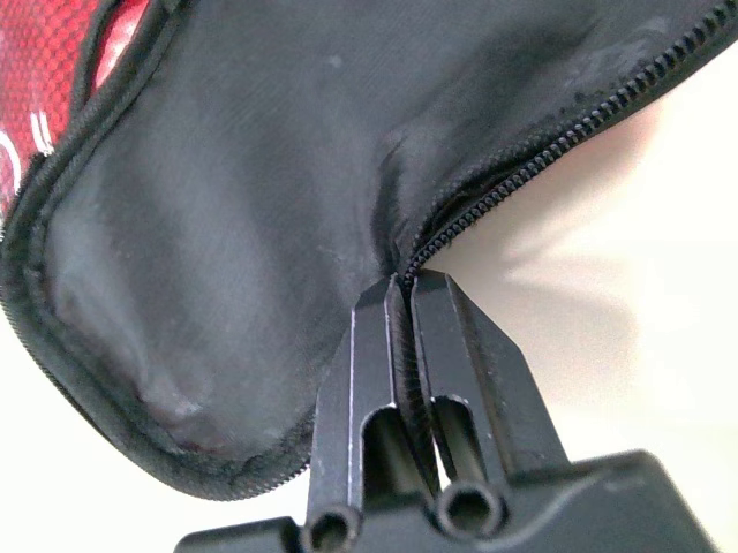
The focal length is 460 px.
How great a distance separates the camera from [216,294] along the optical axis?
5.06 inches

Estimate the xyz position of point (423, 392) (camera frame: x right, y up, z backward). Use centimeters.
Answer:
(0.9, -1.7, -6.6)

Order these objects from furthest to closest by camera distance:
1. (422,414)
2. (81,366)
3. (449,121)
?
(81,366)
(449,121)
(422,414)

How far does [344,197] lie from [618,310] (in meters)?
0.068

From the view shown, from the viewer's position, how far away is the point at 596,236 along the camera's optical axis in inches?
3.98

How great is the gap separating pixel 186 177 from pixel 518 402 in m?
0.115

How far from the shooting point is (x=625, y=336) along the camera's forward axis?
3.98 inches

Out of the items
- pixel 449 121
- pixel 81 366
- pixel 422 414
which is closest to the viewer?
pixel 422 414

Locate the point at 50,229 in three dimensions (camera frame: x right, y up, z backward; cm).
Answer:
(-10.8, 1.6, -15.6)

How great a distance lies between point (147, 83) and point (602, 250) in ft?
0.452

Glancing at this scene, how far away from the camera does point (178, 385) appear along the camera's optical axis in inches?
5.32

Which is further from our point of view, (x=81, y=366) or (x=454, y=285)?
(x=81, y=366)

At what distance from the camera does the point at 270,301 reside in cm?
12.0

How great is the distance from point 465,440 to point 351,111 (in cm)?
8.2

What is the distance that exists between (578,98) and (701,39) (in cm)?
2.0

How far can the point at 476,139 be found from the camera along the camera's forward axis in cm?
9.6

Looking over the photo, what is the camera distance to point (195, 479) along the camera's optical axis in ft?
0.416

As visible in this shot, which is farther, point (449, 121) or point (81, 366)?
point (81, 366)

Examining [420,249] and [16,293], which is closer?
[420,249]

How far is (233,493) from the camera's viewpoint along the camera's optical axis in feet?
0.392

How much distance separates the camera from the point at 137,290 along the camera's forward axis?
14.0 cm

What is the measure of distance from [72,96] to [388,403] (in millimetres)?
176

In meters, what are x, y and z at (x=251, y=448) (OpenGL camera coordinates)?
(-0.030, -0.046, -0.122)
